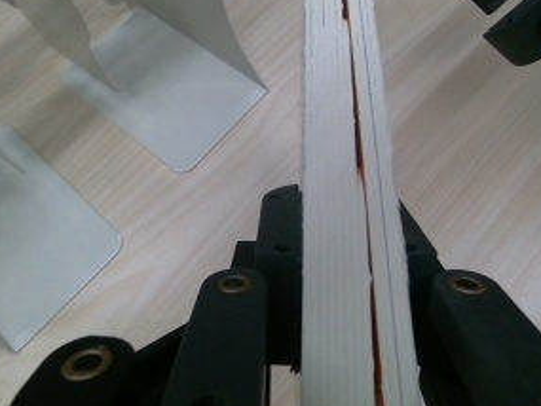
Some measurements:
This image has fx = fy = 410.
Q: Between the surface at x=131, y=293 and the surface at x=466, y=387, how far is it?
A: 21.4 cm
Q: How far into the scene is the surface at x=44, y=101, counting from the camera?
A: 30.4 cm
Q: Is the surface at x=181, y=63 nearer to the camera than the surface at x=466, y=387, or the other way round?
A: The surface at x=466, y=387
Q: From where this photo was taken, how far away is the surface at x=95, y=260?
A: 25.4 cm
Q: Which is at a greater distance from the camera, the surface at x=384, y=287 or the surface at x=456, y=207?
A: The surface at x=456, y=207
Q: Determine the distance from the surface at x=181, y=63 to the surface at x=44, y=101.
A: 10.1 cm
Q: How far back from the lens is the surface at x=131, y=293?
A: 24.5 cm
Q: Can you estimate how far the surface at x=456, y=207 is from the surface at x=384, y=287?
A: 19.5 cm
